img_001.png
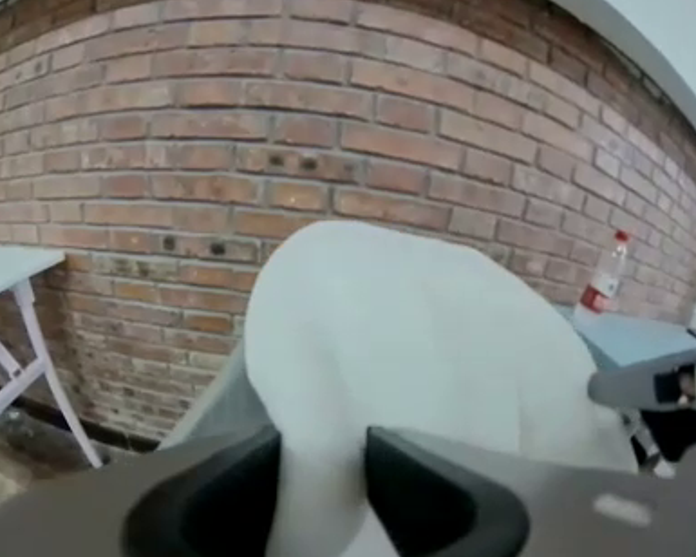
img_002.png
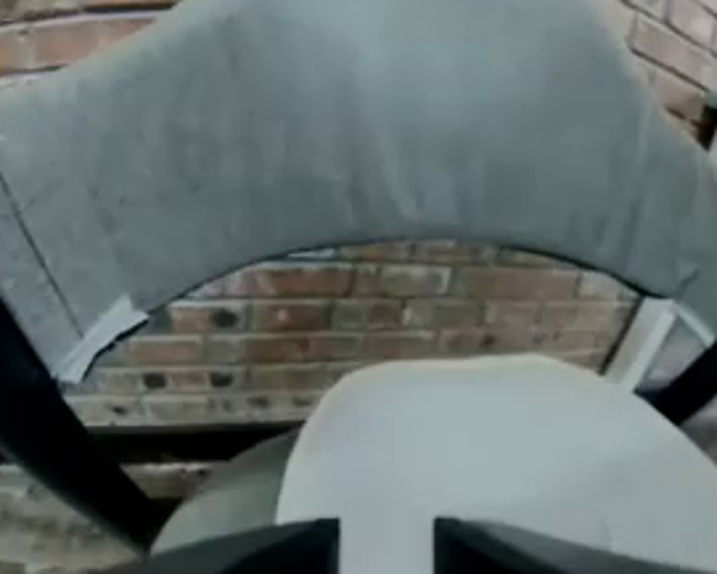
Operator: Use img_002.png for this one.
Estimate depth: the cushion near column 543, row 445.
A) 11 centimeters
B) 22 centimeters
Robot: B)
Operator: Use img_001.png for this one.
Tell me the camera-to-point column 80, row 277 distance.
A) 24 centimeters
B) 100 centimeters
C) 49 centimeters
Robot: C)
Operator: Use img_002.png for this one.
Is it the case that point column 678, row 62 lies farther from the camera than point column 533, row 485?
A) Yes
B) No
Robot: A)
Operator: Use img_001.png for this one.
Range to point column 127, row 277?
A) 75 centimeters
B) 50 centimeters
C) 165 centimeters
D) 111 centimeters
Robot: B)
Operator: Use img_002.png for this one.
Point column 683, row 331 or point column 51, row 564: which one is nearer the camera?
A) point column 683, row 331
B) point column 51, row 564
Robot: B)
